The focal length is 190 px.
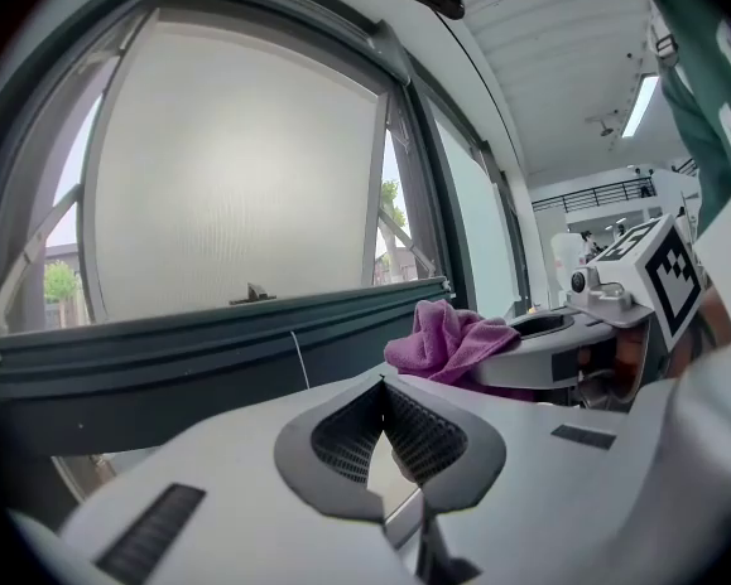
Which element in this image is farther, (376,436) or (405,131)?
(405,131)

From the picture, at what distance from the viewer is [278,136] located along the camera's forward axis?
0.379 metres

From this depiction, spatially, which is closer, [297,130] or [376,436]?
[376,436]

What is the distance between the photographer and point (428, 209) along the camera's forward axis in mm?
476

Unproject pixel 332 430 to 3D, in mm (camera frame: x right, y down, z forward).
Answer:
(-14, 56, 69)

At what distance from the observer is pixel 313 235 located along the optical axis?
50.9 centimetres

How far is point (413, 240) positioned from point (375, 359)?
15.53 inches

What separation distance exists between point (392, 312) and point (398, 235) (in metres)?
0.366

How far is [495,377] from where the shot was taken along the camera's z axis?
0.101 meters

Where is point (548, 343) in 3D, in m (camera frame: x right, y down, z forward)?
(0.107, 0.032, 0.083)

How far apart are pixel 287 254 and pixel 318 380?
34.5cm

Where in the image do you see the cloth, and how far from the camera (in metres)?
(448, 339), 0.122 metres

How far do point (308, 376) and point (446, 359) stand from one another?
0.178 meters

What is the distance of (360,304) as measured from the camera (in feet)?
0.916

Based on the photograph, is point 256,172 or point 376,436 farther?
point 256,172

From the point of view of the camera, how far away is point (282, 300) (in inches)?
8.26

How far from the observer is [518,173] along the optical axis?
2.020 meters

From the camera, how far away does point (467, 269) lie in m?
0.490
